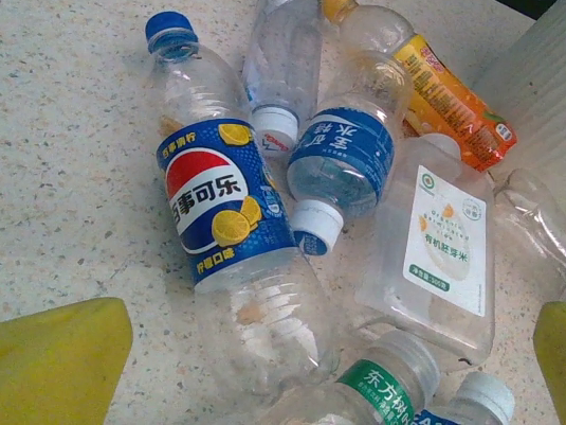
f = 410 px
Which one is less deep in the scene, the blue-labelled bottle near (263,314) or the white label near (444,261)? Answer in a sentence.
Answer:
Comparing how far the blue-labelled bottle near (263,314) and the white label near (444,261) are from the camera, the nearer is the blue-labelled bottle.
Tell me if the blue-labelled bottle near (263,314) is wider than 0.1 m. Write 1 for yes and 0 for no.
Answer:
0
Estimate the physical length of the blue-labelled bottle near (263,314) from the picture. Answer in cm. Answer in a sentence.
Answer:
The estimate for the length of the blue-labelled bottle near (263,314) is 20.3 cm.
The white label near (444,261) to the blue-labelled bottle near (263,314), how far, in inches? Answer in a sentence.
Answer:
The distance from the white label near (444,261) to the blue-labelled bottle near (263,314) is 4.7 in.
